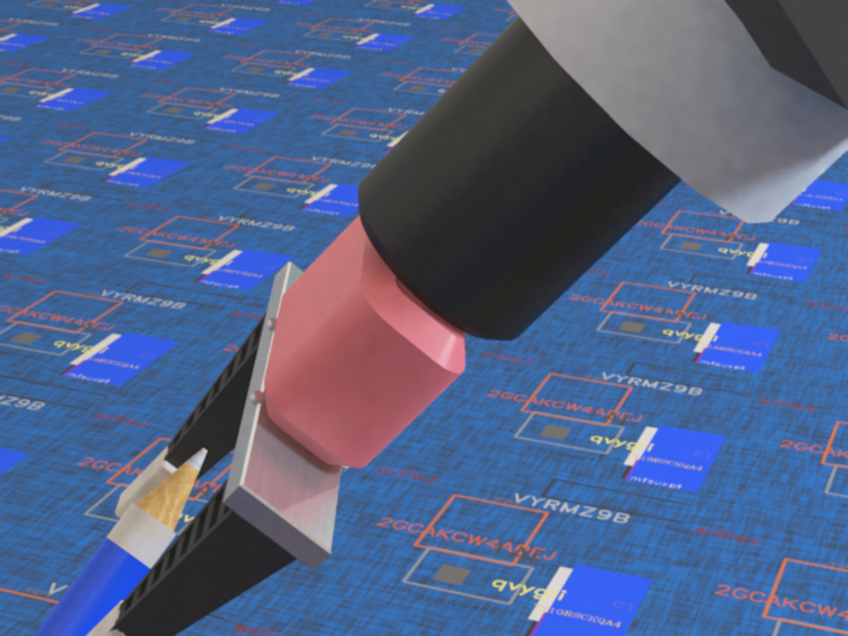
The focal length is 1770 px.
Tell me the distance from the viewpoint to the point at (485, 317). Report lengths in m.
around 0.350 meters
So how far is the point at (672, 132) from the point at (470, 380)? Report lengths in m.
around 1.118 meters
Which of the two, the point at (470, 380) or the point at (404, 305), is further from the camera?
the point at (470, 380)
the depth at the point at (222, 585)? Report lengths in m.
around 0.351 meters
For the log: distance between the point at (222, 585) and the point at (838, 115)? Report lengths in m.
around 0.149 meters
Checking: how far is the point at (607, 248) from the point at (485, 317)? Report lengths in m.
around 0.028 meters
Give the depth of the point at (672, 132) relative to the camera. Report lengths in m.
around 0.312 meters
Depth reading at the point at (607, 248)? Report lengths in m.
around 0.352 meters
